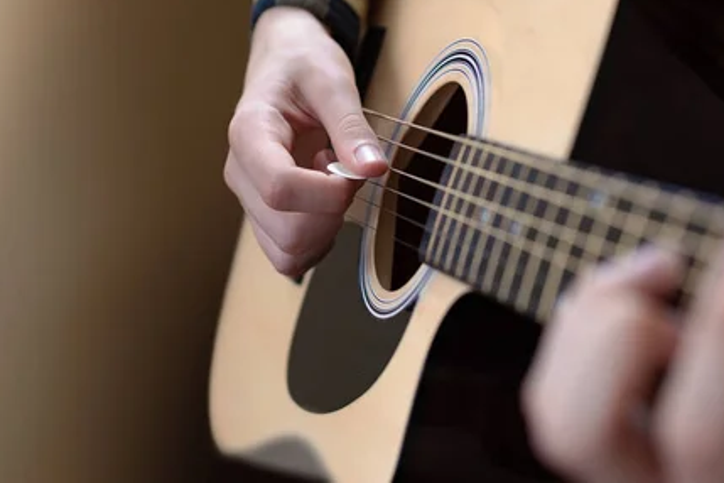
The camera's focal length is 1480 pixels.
> Which spans more at its longest, the guitar soundhole or the guitar fret at x=567, y=257?
The guitar soundhole
> How much distance separates the camera from the guitar fret at x=567, y=257 in m? Round it.
0.56 meters
